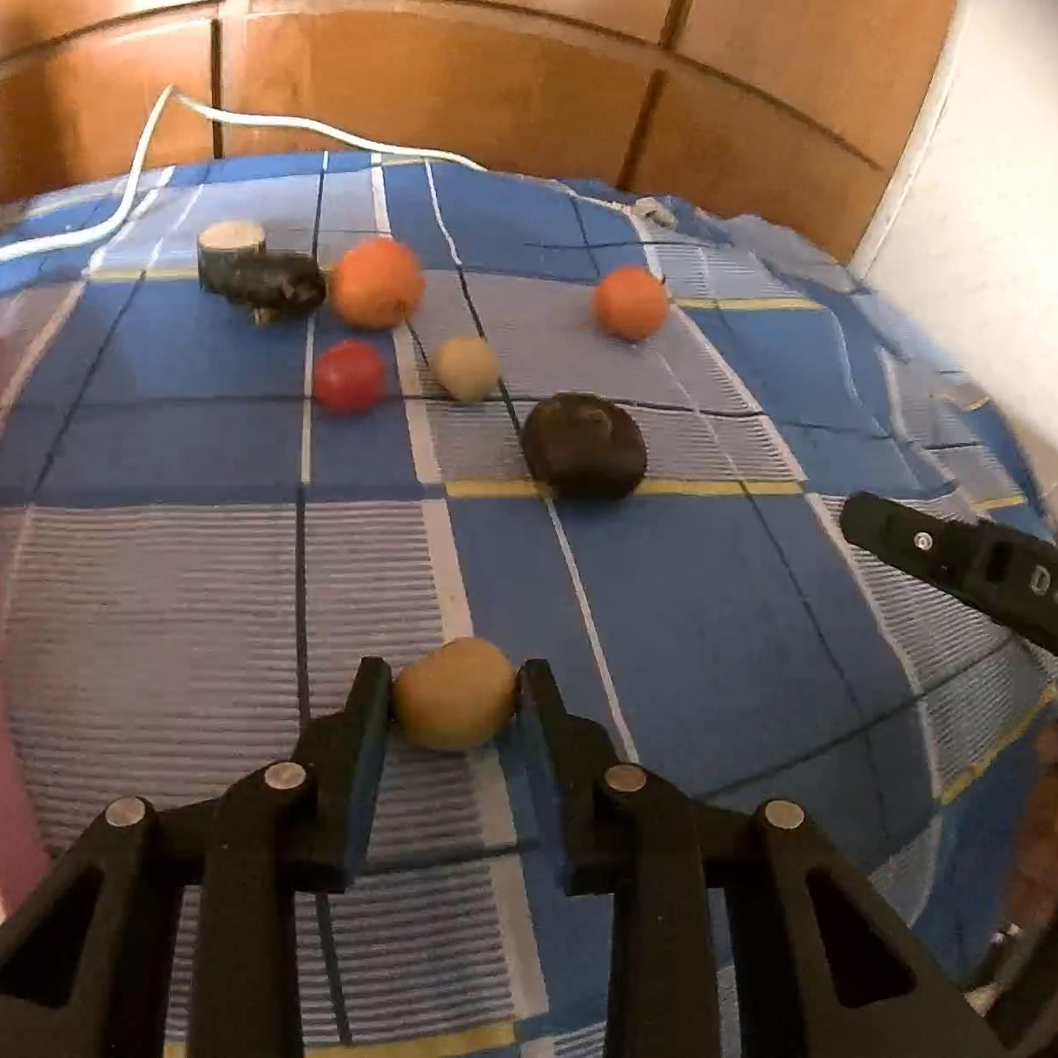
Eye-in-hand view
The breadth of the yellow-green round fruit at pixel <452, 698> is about 2.7 cm.
